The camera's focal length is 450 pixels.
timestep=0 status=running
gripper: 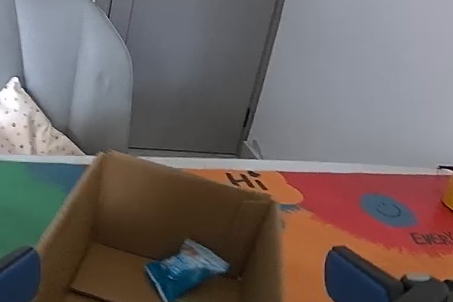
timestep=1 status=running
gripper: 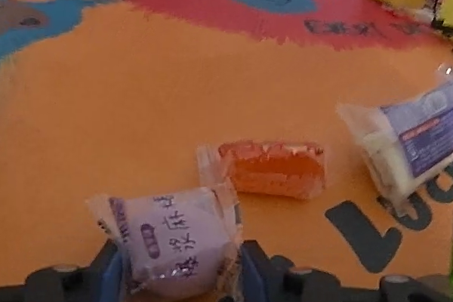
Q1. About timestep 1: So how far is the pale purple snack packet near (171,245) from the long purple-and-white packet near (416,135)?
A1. 15.0 cm

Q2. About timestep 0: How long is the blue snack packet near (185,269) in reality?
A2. 6.2 cm

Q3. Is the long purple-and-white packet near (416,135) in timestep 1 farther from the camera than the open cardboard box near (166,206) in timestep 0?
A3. Nope

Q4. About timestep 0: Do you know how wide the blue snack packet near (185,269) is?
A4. 3.6 cm

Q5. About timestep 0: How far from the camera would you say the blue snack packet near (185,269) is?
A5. 36.5 cm

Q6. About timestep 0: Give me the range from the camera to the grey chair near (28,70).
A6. 89.3 cm

